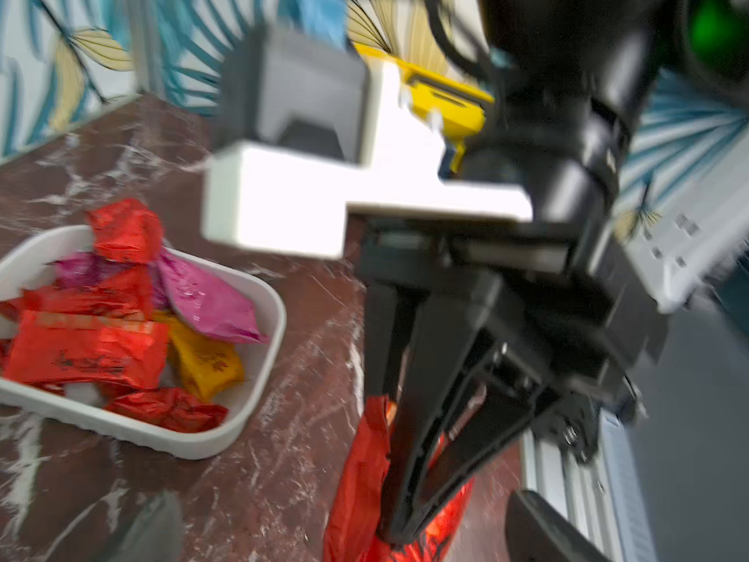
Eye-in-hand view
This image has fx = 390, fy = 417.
[request] If the red tea bag near (63,347) were pushed a little toward the right edge of the frame, would it get farther from the centre?
[reply] no
[request] Would cropping away the left half of this picture keep the red tea bag near (63,347) in view?
[reply] no
